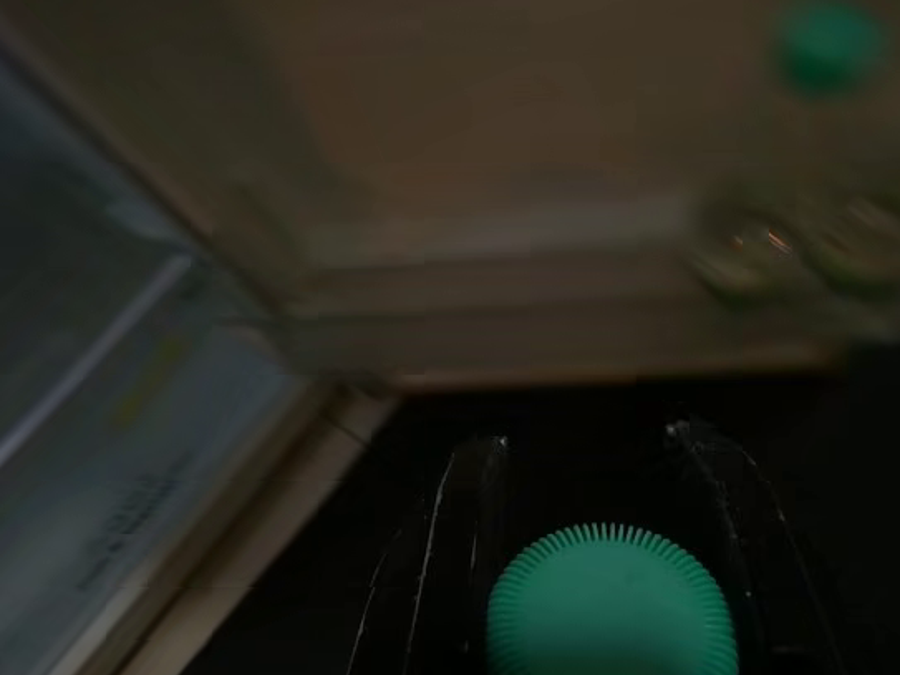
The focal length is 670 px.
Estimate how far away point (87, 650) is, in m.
0.62
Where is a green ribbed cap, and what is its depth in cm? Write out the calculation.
Pixel: (609, 626)
Edges: (488, 635), (733, 635)
Size in pixels = 733 - 488 = 245 px
Actual size ≈ 2.6 cm
Distance from the camera = focal length · actual size / size in pixels = 670 · 2.6 / 245 = 7.1 cm
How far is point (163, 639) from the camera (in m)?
0.68
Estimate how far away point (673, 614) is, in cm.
7.3
